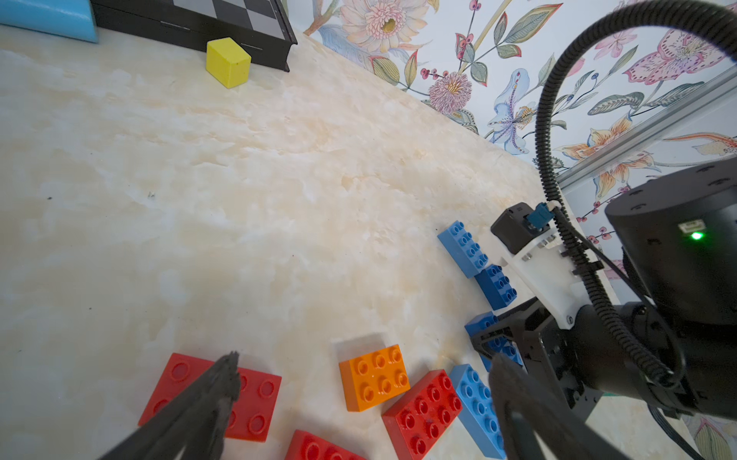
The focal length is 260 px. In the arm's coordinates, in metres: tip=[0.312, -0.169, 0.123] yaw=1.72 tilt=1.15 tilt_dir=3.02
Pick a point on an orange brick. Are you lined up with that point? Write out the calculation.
Orange brick: pixel (372, 374)
Going straight down, the gripper lands at: (283, 391)
Gap right in the picture ≈ 0.057 m
Gap up in the picture ≈ 0.011 m
Picture right, in the arm's axes = (cos(yaw), sin(yaw)) = (cos(1.72), sin(1.72)) = (-0.149, 0.989)
Picture up, in the arm's axes = (-sin(yaw), cos(yaw)) = (-0.989, -0.149)
Move = gap right · picture right + gap up · picture up = 0.057 · (-0.149, 0.989) + 0.011 · (-0.989, -0.149) = (-0.019, 0.055) m
New position = tip + move = (0.312, -0.169) + (-0.019, 0.055) = (0.293, -0.114) m
Distance to move = √((-0.019)² + 0.055²) = 0.058 m
Lined up (within 0.02 m)? 0.058 ≥ 0.02, so no
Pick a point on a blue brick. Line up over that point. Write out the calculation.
Blue brick: pixel (464, 250)
Going straight down, the gripper lands at: (283, 391)
Gap right in the picture ≈ 0.191 m
Gap up in the picture ≈ 0.143 m
Picture right, in the arm's axes = (cos(yaw), sin(yaw)) = (cos(1.72), sin(1.72)) = (-0.149, 0.989)
Picture up, in the arm's axes = (-sin(yaw), cos(yaw)) = (-0.989, -0.149)
Move = gap right · picture right + gap up · picture up = 0.191 · (-0.149, 0.989) + 0.143 · (-0.989, -0.149) = (-0.170, 0.168) m
New position = tip + move = (0.312, -0.169) + (-0.170, 0.168) = (0.142, -0.001) m
Distance to move = √((-0.170)² + 0.168²) = 0.239 m
Lined up to begin with (within 0.02 m)? 0.239 ≥ 0.02, so no
